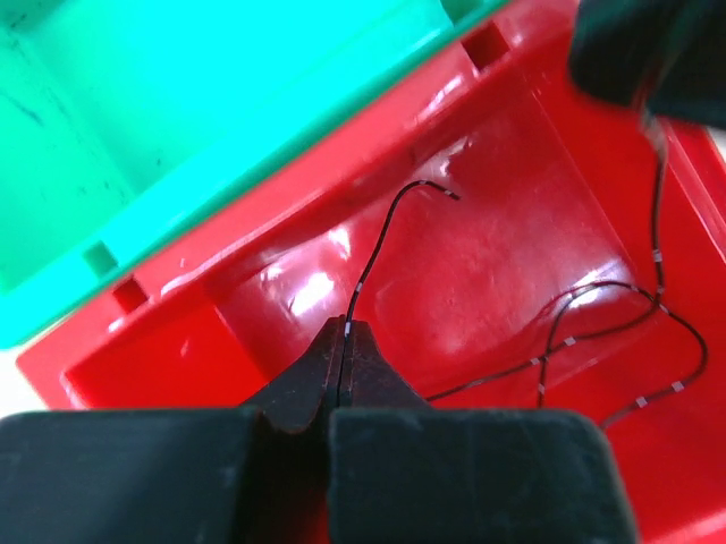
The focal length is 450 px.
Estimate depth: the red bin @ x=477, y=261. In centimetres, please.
16.2 centimetres
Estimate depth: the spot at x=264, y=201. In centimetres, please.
9.4 centimetres
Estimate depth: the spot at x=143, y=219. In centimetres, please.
9.2 centimetres
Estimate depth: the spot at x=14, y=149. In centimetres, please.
12.4 centimetres
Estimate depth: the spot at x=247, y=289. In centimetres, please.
17.0 centimetres
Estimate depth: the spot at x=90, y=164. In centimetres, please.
15.4 centimetres
